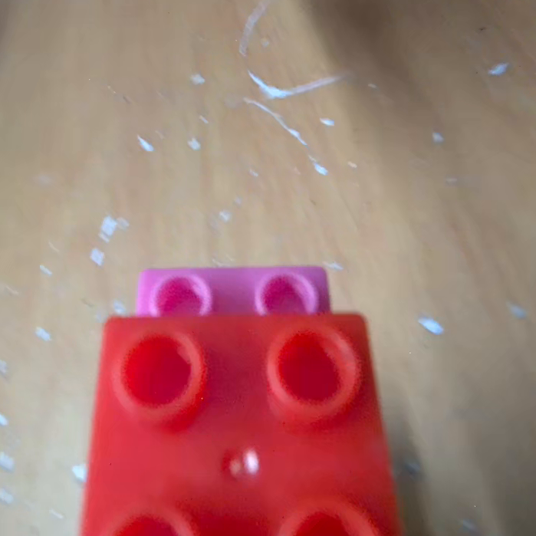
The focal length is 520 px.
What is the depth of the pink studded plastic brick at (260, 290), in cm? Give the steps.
Physical size ≈ 3.0 cm
Edges: (137, 292), (328, 289)
Apparent size = √((328 - 137)² + (292 - 289)²) = 191 px
Depth = focal length × physical size / apparent size = 520 × 3.0 / 191 = 8.2 cm
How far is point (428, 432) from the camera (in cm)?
14.7
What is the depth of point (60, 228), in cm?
25.9
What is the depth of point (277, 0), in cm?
29.1
